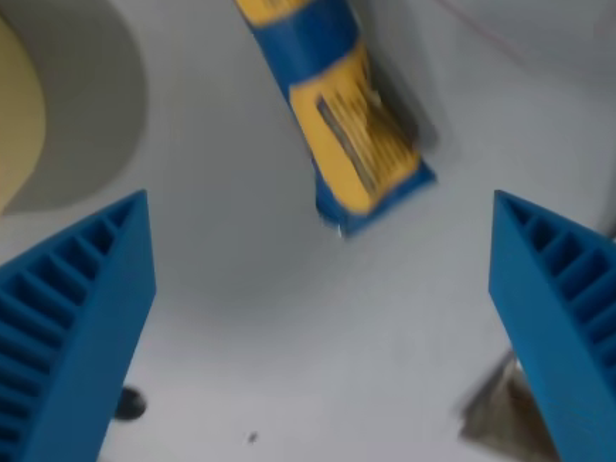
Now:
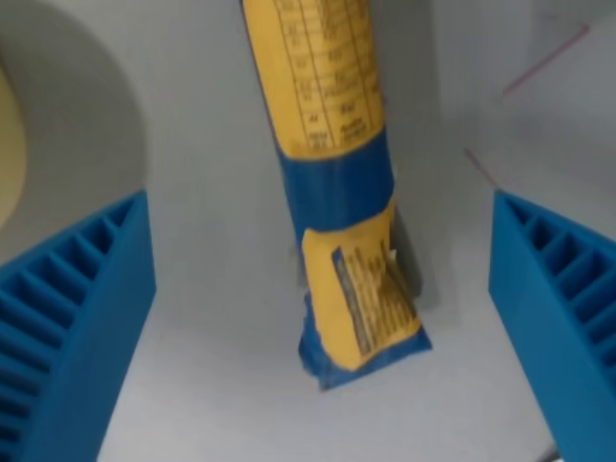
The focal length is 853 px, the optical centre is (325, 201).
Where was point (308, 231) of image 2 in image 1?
[291, 88]
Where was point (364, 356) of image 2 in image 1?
[372, 195]
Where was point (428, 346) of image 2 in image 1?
[432, 177]
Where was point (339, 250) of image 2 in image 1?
[321, 98]
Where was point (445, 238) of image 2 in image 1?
[428, 77]
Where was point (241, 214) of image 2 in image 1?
[239, 99]
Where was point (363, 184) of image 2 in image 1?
[325, 31]
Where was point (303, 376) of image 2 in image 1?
[336, 238]
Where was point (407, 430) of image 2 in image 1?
[443, 269]
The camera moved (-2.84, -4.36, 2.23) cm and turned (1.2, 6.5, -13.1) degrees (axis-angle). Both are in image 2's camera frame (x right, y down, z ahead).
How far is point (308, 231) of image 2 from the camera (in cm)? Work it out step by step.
In image 1: (291, 88)
Lens distortion: small
Without the rotation = (291, 88) rotated by (-1.2, -6.5, 13.1) degrees = (219, 89)
Shift in y = 89 - 231 = -142 px
Pixels from centre = 89 - 201 = -112 px
Depth = (focal length · move down - pixels from centre · move ahead) / shift = (853 · (-4.36) - (-112) · 2.23) / (-142) = (-3719.08 - (-249.76)) / (-142) = -3469.32 / (-142) = 24.4 cm
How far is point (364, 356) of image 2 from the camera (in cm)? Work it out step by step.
In image 1: (372, 195)
Lens distortion: small
Without the rotation = (372, 195) rotated by (-1.2, -6.5, 13.1) degrees = (274, 213)
Shift in y = 213 - 356 = -143 px
Pixels from centre = 213 - 201 = 12 px
Depth = (focal length · move down - pixels from centre · move ahead) / shift = (853 · (-4.36) - 12 · 2.23) / (-143) = (-3719.08 - 26.76) / (-143) = -3745.84 / (-143) = 26.2 cm
